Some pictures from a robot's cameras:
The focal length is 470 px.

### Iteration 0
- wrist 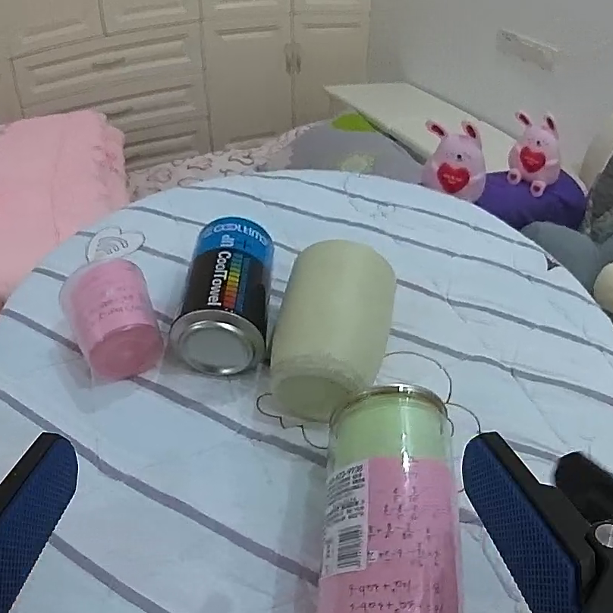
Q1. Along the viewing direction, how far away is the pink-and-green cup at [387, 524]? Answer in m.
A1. 0.177


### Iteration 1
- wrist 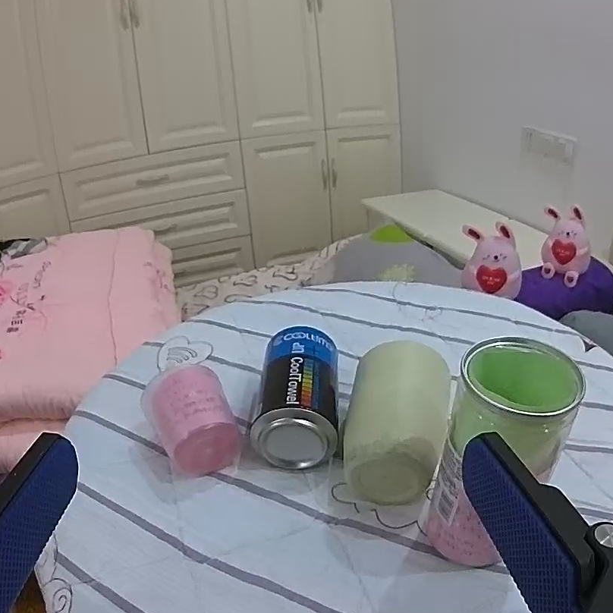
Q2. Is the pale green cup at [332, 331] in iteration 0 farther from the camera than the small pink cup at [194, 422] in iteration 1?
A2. Nope

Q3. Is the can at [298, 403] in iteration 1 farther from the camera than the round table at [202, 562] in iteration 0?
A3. Yep

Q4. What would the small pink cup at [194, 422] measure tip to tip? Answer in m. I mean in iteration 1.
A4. 0.087

